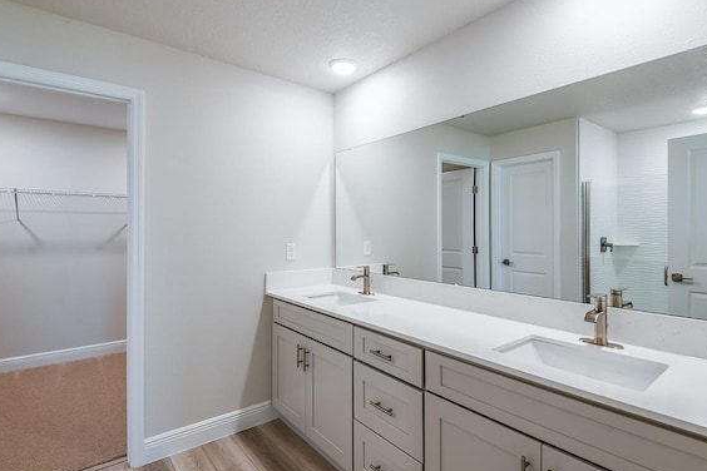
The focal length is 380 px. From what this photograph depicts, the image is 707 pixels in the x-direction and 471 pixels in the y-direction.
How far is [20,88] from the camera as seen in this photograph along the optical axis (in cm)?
273

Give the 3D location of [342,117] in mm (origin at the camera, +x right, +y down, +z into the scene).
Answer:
(-75, -870, 2778)

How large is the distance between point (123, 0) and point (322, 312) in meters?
1.74

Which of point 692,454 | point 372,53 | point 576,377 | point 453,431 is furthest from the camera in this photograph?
point 372,53

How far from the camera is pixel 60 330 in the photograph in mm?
3631

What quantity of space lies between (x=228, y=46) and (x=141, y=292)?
1447mm

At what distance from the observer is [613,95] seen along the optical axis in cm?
144

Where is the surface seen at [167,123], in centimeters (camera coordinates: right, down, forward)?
(-105, -64, 217)

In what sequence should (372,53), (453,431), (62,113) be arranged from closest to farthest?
(453,431)
(372,53)
(62,113)

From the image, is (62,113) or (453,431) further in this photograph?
(62,113)

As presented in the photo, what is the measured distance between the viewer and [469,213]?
2.00m

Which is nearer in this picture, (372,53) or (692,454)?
(692,454)

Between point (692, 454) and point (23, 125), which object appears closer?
point (692, 454)

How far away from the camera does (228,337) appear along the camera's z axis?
2.41 m

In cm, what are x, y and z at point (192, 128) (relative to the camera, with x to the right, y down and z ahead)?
(-94, -63, 225)

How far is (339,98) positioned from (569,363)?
7.42ft

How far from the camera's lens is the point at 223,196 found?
7.77 ft

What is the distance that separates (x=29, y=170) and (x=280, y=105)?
258 cm

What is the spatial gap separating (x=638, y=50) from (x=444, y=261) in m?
1.24

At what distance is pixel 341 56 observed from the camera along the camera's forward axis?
88.5 inches

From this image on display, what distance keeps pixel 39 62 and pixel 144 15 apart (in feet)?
1.76

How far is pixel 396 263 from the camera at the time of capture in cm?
242

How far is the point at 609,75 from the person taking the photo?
4.66 ft
